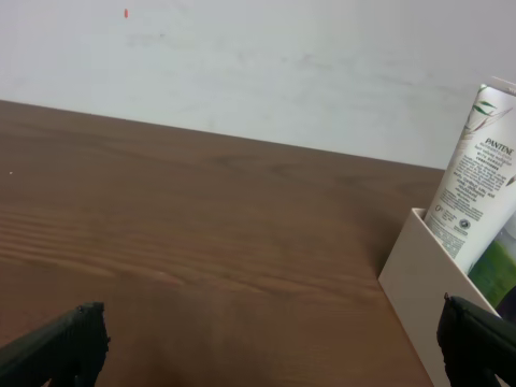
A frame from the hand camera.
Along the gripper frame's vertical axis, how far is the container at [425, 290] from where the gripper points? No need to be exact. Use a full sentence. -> The gripper's vertical error to the container at [425, 290], expressed in its own frame, is 12 cm down.
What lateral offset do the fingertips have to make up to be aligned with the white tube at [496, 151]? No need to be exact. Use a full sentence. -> With respect to the gripper tips, the lateral displacement of the white tube at [496, 151] is 17 cm right.
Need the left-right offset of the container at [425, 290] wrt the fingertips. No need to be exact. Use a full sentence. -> In the left-right direction, the container at [425, 290] is displaced from the claw by 13 cm right.
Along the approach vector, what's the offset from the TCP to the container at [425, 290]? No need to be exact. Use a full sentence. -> The fingertips would draw even with the container at [425, 290] after a forward move of 15 cm.
